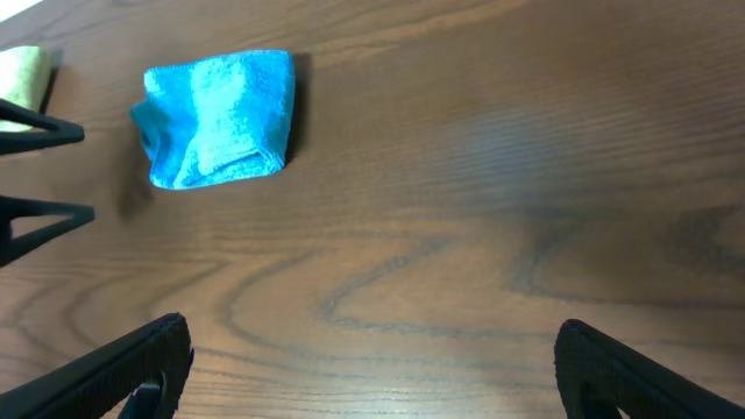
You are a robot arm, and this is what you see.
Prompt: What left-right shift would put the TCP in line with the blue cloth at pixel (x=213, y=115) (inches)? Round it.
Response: Left by 6 inches

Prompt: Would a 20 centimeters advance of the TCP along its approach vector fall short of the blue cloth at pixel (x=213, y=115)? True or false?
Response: True

